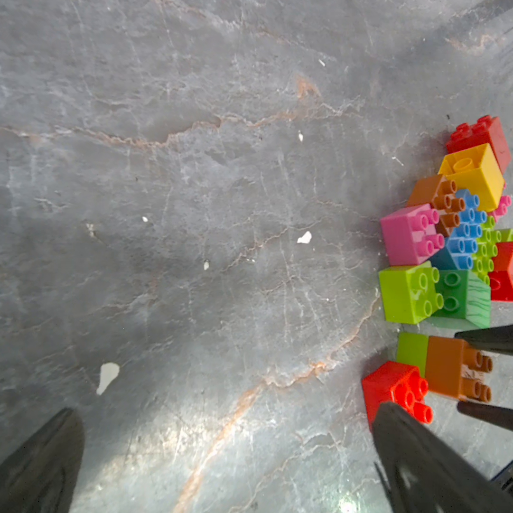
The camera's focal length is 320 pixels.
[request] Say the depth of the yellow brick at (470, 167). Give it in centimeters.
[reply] 25.7cm
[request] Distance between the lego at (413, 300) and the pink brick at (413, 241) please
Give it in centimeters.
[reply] 3.5cm
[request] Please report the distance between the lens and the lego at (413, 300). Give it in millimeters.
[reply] 197mm
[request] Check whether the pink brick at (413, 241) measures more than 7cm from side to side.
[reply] no
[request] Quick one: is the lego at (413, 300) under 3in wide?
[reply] yes
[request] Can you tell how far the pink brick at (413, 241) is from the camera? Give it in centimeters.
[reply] 20.4cm
